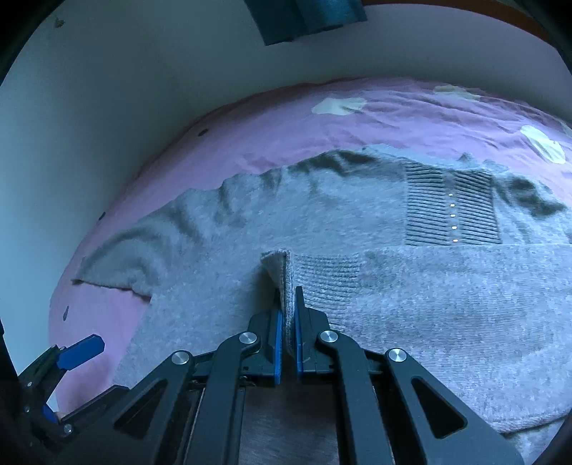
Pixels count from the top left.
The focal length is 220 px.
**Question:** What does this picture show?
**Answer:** A black gripper is at a grey knitted garment laid out on a purple cloth.

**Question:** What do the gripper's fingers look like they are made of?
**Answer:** Black plastic, with metal screws

**Question:** Based on this photo, what's the distance between the point at 264,246 and the point at 334,121? In millimetres, please.
**Answer:** 237 mm.

**Question:** Next, the distance between the sheet located at 286,118 and the sleeve located at 446,304. In millimetres, please.
**Answer:** 378 mm.

**Question:** In this picture, how far from the camera is the sleeve located at 446,304? In millimetres, please.
**Answer:** 93 mm.

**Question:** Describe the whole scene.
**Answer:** A grey knitted garment lies spread and partly folded on a purple cloth with pale patches. Two black gripper fingers reach in from the bottom of the view and meet at part of the garment. A plain pale wall or panel is behind it, with something blue at the top.

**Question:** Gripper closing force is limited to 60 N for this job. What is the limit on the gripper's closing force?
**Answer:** 60 N

**Question:** the depth at the sheet located at 286,118? In millimetres, please.
**Answer:** 358 mm.

